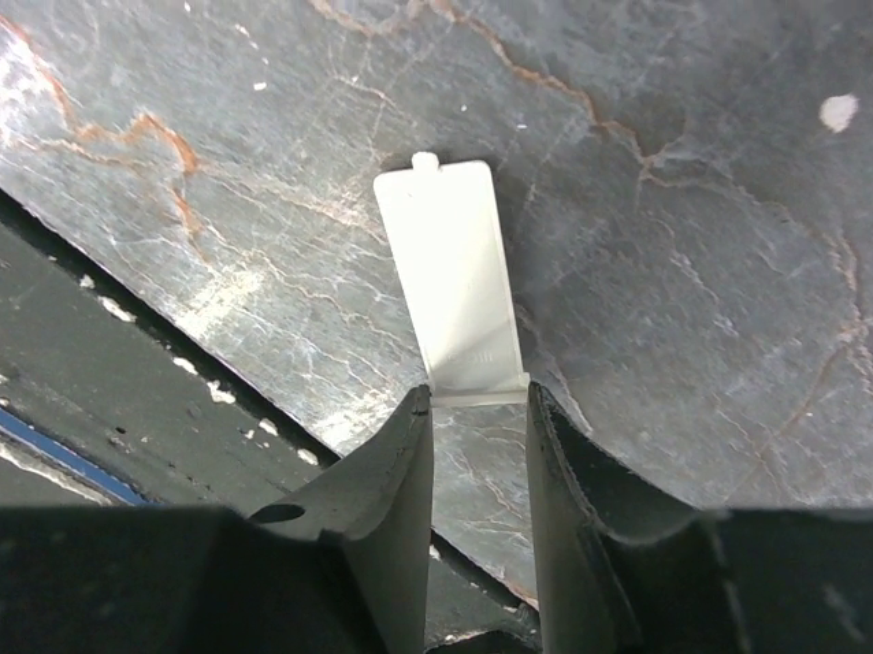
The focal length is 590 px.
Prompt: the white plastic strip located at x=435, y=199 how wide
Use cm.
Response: 2.3

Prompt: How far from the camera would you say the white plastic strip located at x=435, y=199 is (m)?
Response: 0.117

